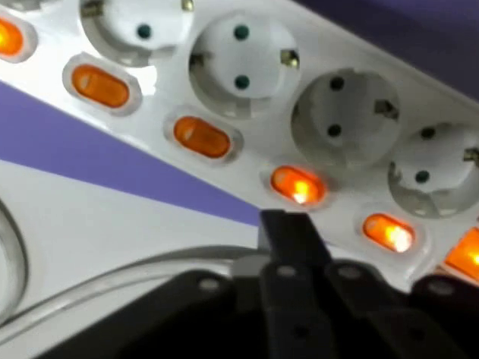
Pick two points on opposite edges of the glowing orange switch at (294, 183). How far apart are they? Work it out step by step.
Actual span: about 2.3 cm
Edges: (271, 173), (326, 198)
Apparent span = sqrt((326 - 271)^2 + (198 - 173)^2) = 60 px
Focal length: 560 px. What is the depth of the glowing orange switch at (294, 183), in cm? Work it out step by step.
Distance = focal length * actual span / apparent span = 560 * 2.3 / 60 = 21.5 cm
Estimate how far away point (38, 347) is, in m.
0.30
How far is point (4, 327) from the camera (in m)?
0.29
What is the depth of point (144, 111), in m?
0.21
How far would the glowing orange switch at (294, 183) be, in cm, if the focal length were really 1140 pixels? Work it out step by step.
Distance = focal length * actual span / apparent span = 1140 * 2.3 / 60 = 43.7 cm
